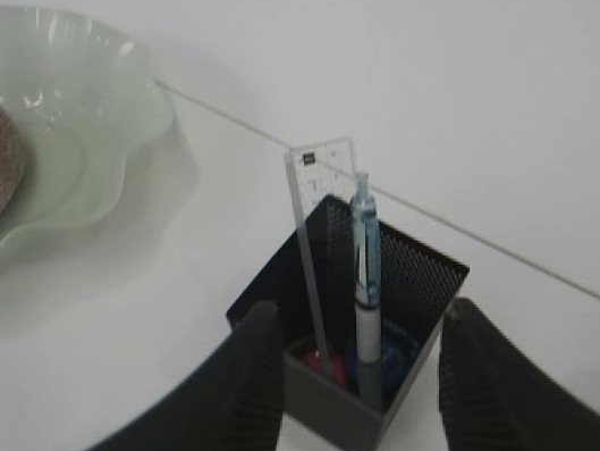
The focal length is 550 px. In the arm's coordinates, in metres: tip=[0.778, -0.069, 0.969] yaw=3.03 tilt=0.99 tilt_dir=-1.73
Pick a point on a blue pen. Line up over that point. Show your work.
Blue pen: pixel (365, 277)
Going straight down, the gripper lands at: (335, 427)
Offset right in the picture ≈ 0.012 m
Offset up in the picture ≈ 0.057 m
Picture right, in the arm's axes = (cos(yaw), sin(yaw)) = (cos(3.03), sin(3.03)) = (-0.994, 0.111)
Picture up, in the arm's axes = (-sin(yaw), cos(yaw)) = (-0.111, -0.994)
Move = offset right × picture right + offset up × picture up = 0.012 × (-0.994, 0.111) + 0.057 × (-0.111, -0.994) = (-0.018, -0.055) m
New position = tip + move = (0.778, -0.069) + (-0.018, -0.055) = (0.760, -0.124) m
Distance to move = √((-0.018)² + (-0.055)²) = 0.058 m
Already lined up (within 0.02 m)? 0.058 ≥ 0.02, so no
